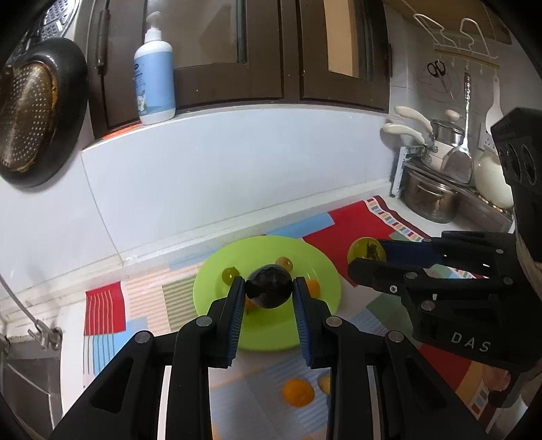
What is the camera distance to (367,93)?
43.7 cm

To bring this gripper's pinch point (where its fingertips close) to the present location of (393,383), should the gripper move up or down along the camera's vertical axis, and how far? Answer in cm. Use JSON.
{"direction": "down", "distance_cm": 1.6}

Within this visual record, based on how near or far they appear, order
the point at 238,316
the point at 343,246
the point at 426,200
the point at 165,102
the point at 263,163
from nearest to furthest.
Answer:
1. the point at 238,316
2. the point at 165,102
3. the point at 263,163
4. the point at 343,246
5. the point at 426,200

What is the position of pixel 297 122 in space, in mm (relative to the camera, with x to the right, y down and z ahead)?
(51, -190, 330)

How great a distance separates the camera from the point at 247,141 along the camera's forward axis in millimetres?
309

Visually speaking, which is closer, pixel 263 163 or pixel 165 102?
pixel 165 102

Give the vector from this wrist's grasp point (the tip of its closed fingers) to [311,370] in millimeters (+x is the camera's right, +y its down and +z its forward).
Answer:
(50, 130, 70)

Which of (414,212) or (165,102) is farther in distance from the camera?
(414,212)

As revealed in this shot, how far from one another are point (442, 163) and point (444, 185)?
6.0 cm

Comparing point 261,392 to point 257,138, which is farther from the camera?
point 257,138

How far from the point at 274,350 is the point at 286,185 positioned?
0.287 metres

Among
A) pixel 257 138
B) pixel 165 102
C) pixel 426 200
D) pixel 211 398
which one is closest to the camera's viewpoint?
pixel 211 398

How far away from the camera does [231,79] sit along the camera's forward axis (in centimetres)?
29.6

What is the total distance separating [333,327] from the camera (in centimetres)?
7.3

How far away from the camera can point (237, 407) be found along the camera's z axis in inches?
6.43

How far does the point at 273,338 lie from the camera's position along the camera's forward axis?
227mm

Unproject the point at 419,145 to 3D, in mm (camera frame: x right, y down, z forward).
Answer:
(486, -273, 499)

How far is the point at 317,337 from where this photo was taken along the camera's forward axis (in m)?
0.073

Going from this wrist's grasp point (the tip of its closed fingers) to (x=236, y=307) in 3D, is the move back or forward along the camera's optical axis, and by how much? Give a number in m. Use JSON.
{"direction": "back", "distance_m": 0.035}

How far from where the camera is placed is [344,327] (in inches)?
2.86

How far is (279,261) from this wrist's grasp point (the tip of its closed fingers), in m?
0.190

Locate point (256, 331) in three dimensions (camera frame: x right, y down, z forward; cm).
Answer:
(-1.5, 12.8, 23.9)

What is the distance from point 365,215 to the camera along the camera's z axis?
0.463 metres

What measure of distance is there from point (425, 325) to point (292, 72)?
17.69 inches

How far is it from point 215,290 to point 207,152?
0.206 meters

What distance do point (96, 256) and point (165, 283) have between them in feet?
0.466

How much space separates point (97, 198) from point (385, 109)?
29.68 inches
